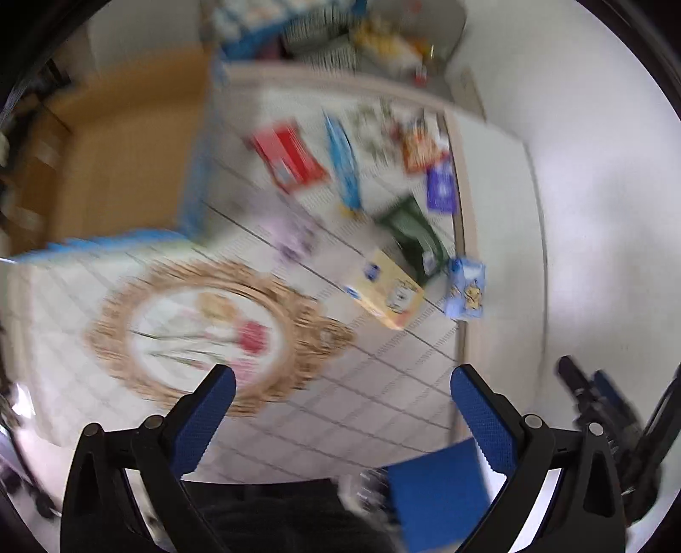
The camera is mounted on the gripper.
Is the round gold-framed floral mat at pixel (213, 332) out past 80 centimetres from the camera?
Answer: No.
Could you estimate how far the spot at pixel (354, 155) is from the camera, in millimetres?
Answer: ~366 millimetres.
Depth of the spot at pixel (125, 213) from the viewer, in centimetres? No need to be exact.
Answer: ~26 centimetres.
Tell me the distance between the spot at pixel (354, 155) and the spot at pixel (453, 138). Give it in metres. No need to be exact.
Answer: ~0.23 metres.
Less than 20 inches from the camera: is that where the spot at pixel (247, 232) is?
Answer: Yes.
